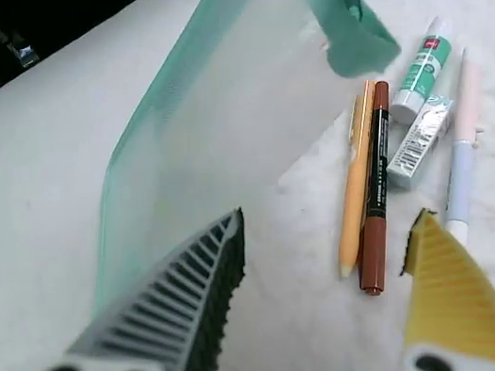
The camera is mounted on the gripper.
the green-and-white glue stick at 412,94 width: 1.9 cm
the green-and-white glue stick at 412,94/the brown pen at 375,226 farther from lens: the green-and-white glue stick
